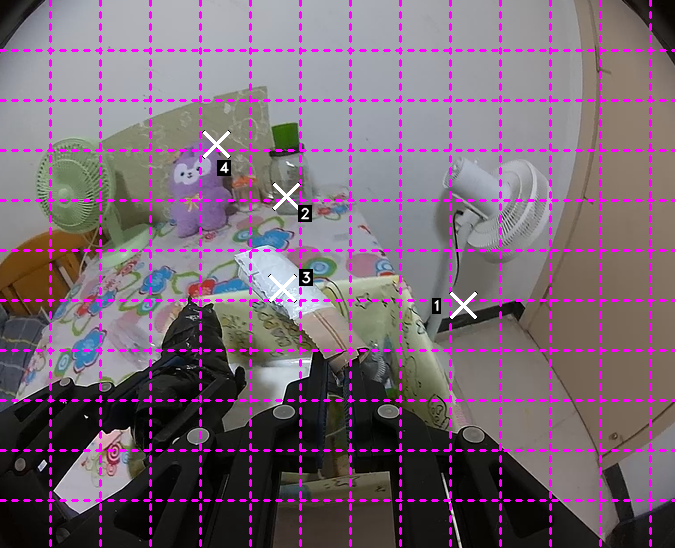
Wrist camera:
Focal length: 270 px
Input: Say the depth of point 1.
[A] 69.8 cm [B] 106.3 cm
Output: [B] 106.3 cm
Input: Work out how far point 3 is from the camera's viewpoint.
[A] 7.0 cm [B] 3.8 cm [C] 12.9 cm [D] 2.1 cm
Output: [C] 12.9 cm
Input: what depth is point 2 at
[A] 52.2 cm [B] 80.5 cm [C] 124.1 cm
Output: [A] 52.2 cm
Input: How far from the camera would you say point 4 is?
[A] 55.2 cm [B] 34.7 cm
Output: [A] 55.2 cm
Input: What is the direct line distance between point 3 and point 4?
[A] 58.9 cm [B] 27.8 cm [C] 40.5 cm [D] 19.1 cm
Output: [A] 58.9 cm
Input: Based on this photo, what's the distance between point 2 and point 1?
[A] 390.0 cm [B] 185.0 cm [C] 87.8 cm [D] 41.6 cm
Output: [C] 87.8 cm
